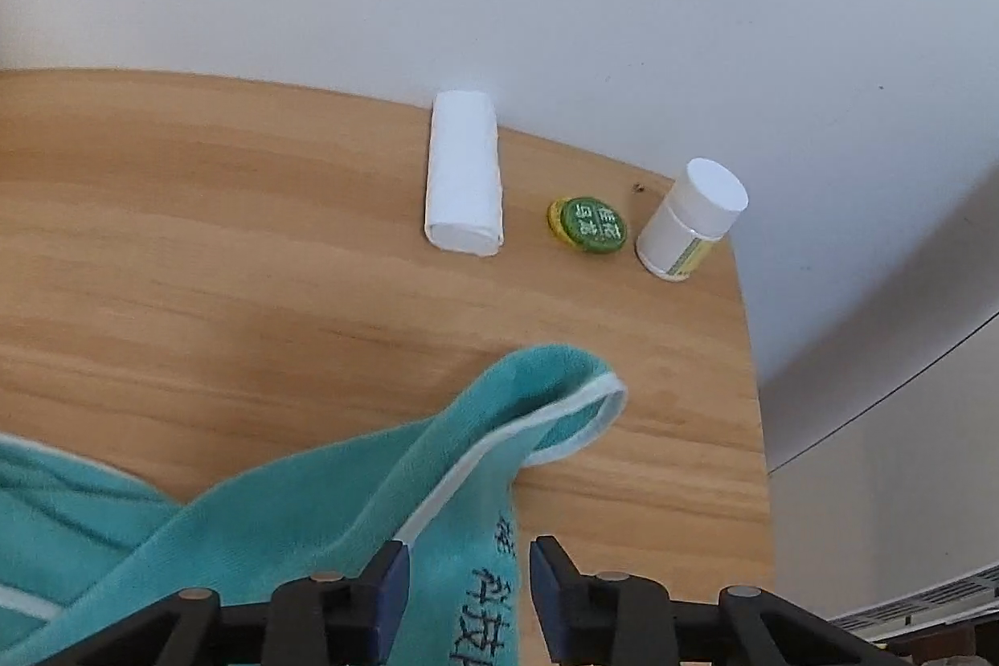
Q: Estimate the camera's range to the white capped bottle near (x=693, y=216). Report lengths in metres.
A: about 0.296m
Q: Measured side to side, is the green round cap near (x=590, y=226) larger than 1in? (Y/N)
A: Y
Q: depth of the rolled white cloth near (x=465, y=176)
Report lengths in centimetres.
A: about 32.3cm
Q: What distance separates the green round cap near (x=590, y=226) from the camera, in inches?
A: about 13.1in
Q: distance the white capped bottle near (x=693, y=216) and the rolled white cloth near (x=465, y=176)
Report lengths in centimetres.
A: about 12.8cm
